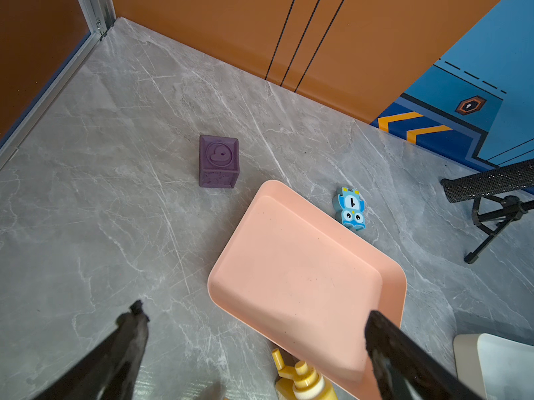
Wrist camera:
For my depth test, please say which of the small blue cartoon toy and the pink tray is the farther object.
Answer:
small blue cartoon toy
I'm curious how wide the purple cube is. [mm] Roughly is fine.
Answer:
54
